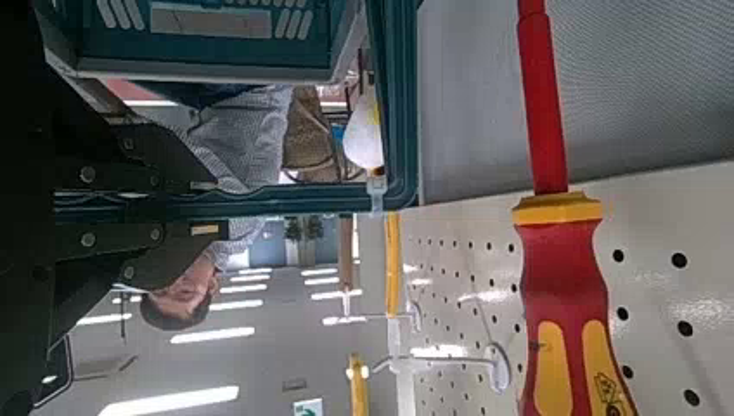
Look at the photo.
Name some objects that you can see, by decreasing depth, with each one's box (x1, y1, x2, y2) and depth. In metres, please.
1. white pegboard: [402, 163, 734, 416]; 0.167 m
2. red yellow screwdriver: [512, 0, 637, 416]; 0.101 m

